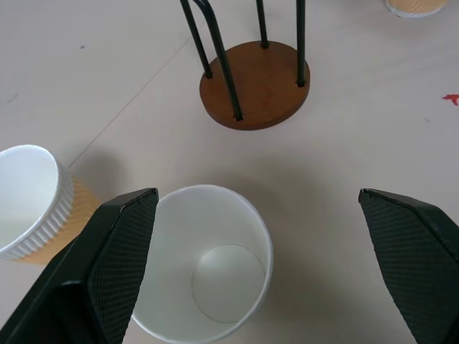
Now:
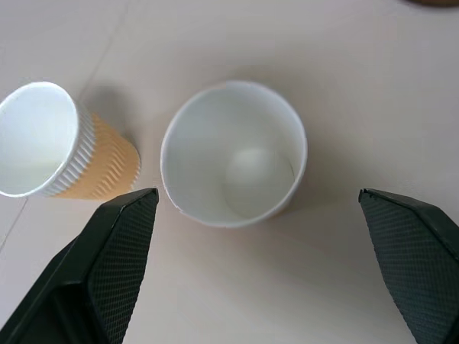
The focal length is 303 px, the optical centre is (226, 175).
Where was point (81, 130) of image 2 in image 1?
[59, 194]
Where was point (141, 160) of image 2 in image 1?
hidden
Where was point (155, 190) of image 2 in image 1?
on the gripper
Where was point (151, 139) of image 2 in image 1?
hidden
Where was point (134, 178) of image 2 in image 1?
hidden
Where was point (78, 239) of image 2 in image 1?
on the gripper
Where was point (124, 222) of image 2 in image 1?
on the gripper
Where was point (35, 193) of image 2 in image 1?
out of view
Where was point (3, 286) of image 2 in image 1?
out of view
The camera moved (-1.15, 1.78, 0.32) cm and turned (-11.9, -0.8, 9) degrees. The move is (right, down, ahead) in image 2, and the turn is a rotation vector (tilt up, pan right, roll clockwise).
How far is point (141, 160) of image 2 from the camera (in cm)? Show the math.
Same point in image 1: hidden, so can't triangulate
Depth by eye ≈ 26.2 cm
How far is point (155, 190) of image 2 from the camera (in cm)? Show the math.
Same point in image 1: it moves with the camera, so can't triangulate
Depth by eye ≈ 10.3 cm
